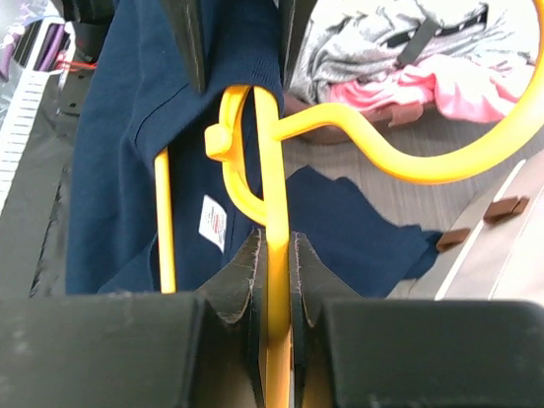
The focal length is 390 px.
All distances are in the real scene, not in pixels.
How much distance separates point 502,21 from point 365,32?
170 mm

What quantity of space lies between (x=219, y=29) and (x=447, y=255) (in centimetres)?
33.0

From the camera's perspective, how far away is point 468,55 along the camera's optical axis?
40.2 centimetres

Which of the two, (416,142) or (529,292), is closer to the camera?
(529,292)

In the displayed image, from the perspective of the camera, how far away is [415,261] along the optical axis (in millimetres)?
375

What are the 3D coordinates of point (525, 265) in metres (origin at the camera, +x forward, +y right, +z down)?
(0.240, 0.163, 0.040)

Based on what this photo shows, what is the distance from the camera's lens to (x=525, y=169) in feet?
1.258

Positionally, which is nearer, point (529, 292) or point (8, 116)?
point (529, 292)

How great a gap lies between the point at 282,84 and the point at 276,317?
0.087m

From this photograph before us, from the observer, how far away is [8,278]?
0.344 metres

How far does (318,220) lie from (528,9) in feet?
1.171

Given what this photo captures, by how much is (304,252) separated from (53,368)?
9.0 cm

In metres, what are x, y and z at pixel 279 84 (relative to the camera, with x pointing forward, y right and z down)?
(0.139, 0.003, -0.043)

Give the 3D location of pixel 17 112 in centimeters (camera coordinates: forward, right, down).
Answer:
(41.3, -26.9, -9.7)

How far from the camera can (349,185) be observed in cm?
42.3

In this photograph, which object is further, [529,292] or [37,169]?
[37,169]

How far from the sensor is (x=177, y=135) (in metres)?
0.186

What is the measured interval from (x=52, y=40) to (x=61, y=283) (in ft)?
0.973

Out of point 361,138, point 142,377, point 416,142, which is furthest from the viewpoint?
point 416,142

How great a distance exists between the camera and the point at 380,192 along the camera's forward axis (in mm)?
455

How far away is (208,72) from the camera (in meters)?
0.151

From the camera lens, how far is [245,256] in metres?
0.114

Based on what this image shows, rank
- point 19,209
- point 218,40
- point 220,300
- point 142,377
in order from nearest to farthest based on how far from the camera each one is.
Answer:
1. point 142,377
2. point 220,300
3. point 218,40
4. point 19,209
